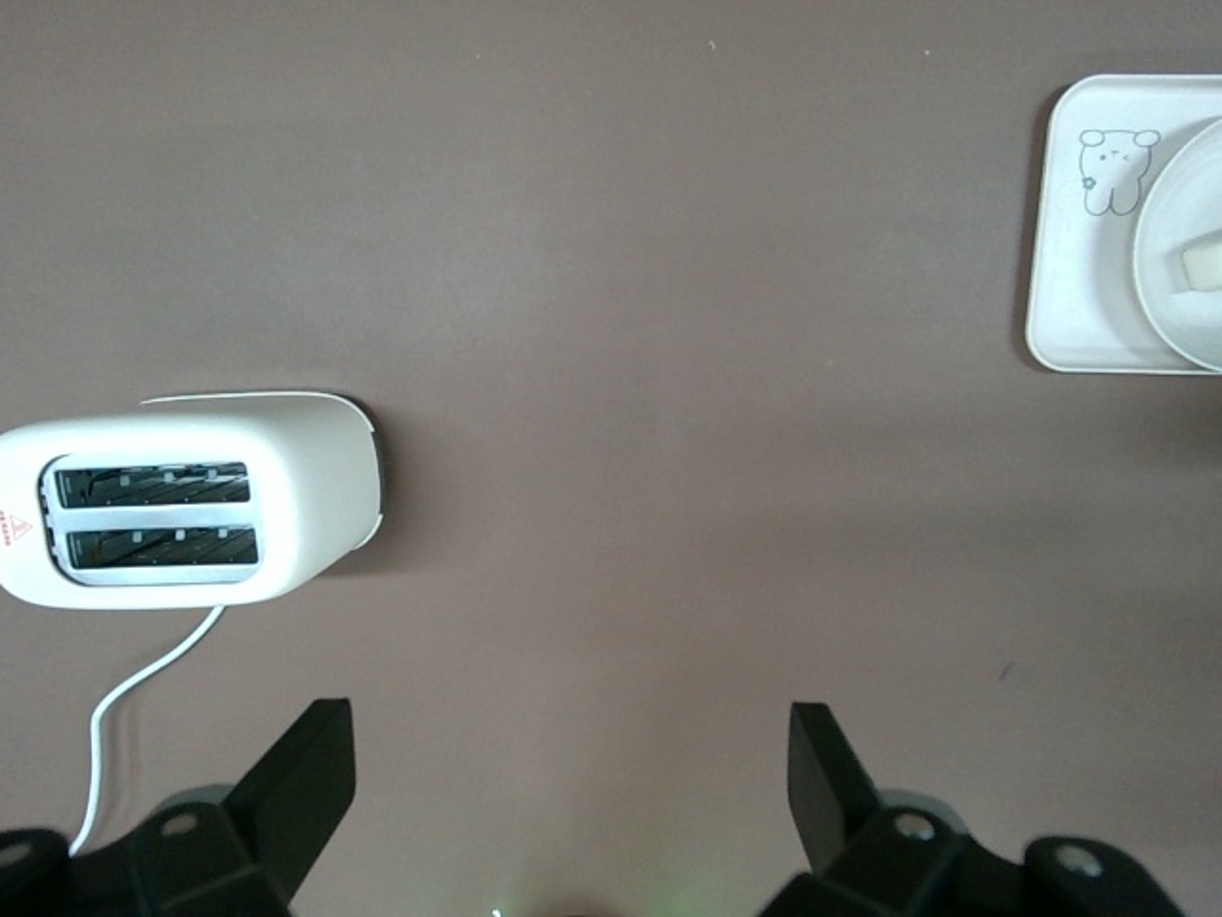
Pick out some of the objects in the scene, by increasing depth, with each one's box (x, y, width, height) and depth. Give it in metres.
white rectangular tray: [1027, 75, 195, 299]; 0.561 m
white round plate: [1132, 120, 90, 253]; 0.568 m

